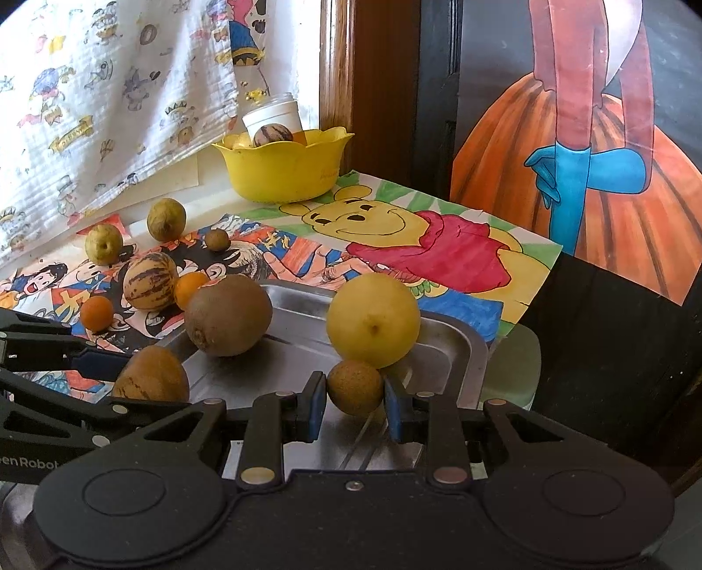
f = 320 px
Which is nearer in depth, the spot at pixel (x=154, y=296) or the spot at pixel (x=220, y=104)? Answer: spot at pixel (x=154, y=296)
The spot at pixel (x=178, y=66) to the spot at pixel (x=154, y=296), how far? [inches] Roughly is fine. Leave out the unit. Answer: 15
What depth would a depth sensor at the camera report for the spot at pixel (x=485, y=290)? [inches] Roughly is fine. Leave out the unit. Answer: 11
